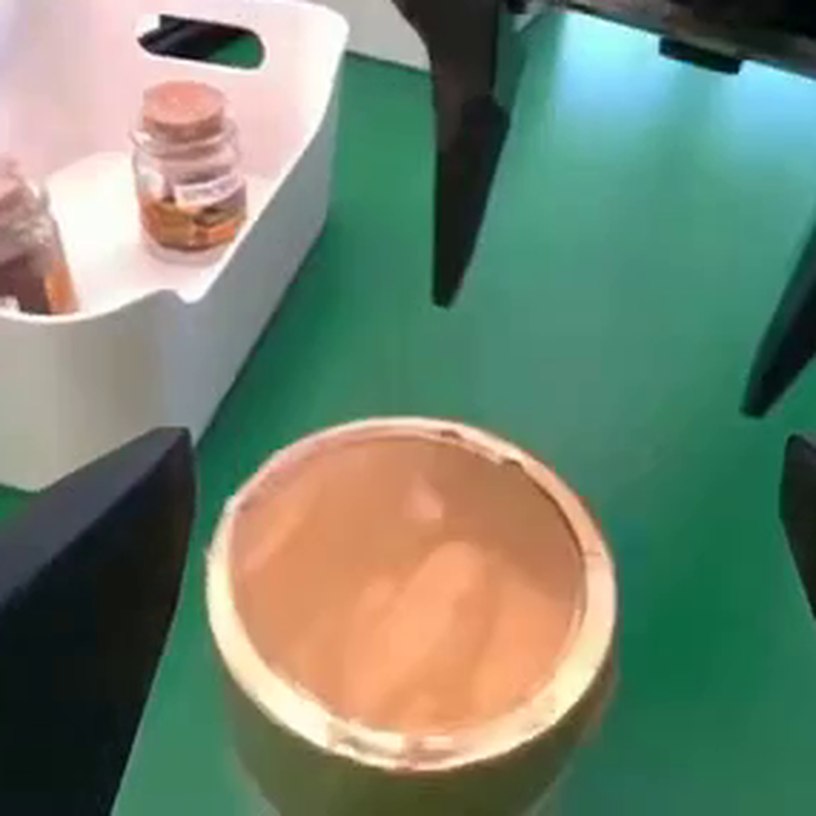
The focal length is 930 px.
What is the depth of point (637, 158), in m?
0.439
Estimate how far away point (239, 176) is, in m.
0.351
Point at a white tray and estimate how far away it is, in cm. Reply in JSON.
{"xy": [18, 84], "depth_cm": 37.7}
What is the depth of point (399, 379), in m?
0.325
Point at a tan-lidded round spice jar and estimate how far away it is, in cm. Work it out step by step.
Location: (184, 141)
Opposite edges: (173, 81), (201, 253)
Apparent span = sqrt((201 - 173)**2 + (253 - 81)**2) = 174 px
Real span ~ 6.5 cm
Distance = focal length * real span / apparent span = 930 * 6.5 / 174 = 34.7 cm
